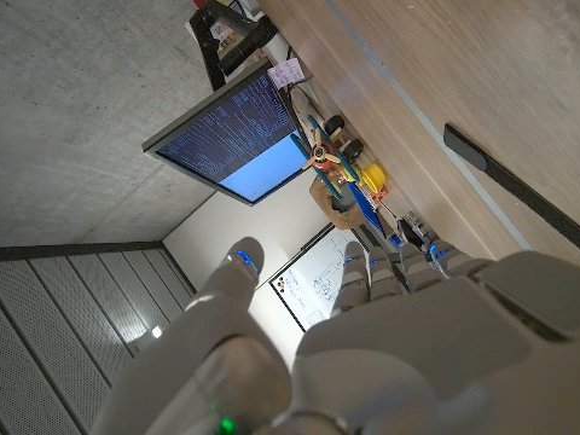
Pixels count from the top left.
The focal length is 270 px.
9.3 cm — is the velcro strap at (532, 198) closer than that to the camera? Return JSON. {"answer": false}
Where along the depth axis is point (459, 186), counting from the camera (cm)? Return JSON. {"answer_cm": 32.8}
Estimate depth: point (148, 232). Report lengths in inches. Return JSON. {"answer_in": 91.4}
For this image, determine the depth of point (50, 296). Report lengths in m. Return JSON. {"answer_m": 1.537}
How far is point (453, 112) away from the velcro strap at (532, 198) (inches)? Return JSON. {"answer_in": 4.1}
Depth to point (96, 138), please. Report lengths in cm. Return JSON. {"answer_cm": 136.9}
